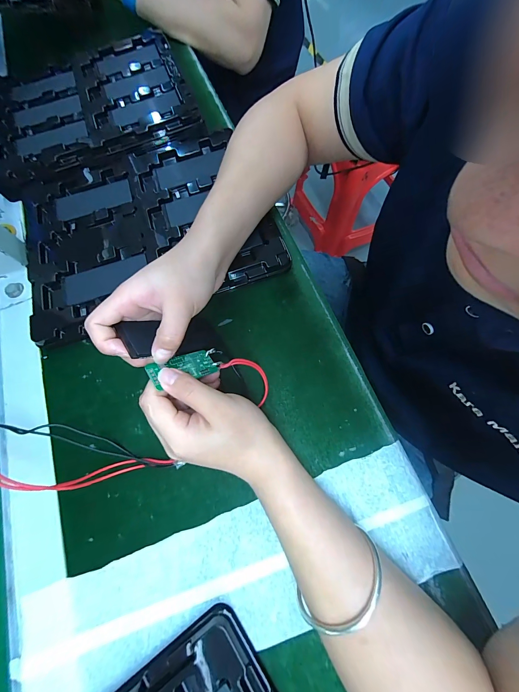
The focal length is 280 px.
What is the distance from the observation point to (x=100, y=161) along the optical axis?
333mm

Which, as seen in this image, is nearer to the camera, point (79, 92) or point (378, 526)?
point (378, 526)

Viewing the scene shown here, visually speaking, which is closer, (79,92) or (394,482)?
(394,482)

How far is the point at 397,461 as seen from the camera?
0.257m

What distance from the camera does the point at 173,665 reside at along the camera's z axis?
0.220 meters

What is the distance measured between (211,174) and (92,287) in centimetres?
19.4

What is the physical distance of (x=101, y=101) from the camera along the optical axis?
357 millimetres

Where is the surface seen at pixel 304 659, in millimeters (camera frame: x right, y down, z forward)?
(32, 225, 229)

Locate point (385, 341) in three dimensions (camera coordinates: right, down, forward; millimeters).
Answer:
(140, -9, 324)

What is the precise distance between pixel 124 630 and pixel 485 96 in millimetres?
465

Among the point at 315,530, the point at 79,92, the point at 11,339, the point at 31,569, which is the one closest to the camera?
the point at 315,530

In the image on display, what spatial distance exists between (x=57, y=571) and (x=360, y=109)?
46.7 cm

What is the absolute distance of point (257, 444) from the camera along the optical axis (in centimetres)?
20.7

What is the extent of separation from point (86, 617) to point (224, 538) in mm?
121

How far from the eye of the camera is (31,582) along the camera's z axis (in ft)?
0.796

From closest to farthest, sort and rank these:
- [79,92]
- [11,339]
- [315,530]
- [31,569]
[315,530], [31,569], [11,339], [79,92]

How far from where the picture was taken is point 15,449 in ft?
0.881

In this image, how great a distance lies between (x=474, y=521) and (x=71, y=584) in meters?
0.540

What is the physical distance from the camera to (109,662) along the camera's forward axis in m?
0.230

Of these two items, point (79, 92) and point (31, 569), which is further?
point (79, 92)

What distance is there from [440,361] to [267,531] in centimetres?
20.2

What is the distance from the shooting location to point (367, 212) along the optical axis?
116.2cm

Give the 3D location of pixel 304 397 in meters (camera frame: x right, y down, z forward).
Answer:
(0.042, 0.045, 0.274)
